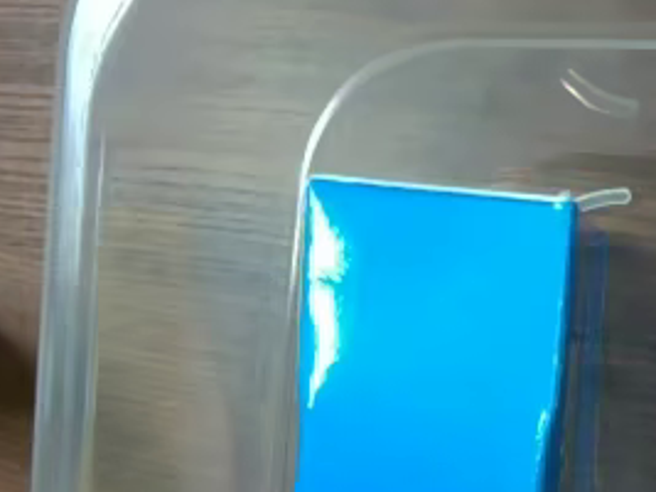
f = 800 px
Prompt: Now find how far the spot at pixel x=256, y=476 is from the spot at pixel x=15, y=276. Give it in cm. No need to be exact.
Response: 8

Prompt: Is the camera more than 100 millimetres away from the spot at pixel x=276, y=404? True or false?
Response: true

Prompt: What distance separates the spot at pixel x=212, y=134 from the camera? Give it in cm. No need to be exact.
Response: 19

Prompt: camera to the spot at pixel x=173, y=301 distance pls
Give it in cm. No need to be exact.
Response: 19

